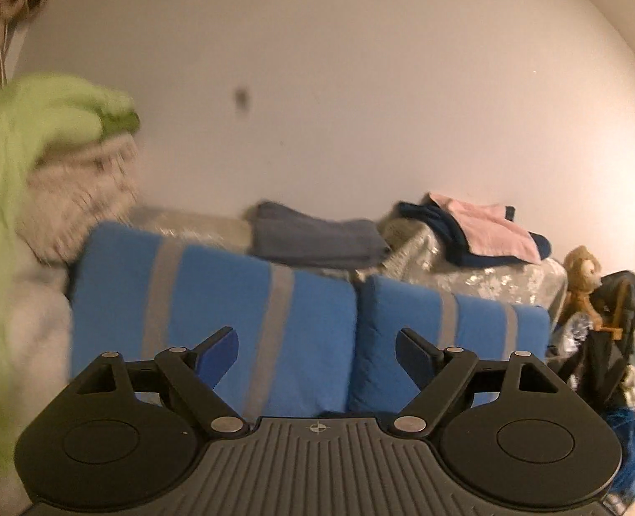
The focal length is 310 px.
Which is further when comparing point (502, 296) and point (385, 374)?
point (502, 296)

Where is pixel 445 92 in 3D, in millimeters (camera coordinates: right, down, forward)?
(387, -502, 764)

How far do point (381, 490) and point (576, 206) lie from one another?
1.382 m

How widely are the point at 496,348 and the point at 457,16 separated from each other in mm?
1012

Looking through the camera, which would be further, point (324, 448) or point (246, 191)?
point (246, 191)

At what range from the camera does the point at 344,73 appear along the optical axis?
0.732 metres

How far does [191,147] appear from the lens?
0.748 metres

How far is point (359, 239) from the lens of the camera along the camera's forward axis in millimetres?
694

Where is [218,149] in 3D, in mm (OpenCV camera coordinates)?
(-269, -293, 760)

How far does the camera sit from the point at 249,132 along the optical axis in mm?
757

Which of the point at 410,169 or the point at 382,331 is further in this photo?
the point at 410,169

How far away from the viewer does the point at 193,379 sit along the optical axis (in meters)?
0.077

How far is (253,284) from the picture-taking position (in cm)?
52.4

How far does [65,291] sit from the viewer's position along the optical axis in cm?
40.5

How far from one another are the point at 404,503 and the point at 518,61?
1222mm

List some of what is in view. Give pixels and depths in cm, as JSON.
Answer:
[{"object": "cushions", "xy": [213, 318], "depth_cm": 48.9}]

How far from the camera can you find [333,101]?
754 millimetres

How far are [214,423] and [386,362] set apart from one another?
1.904 feet
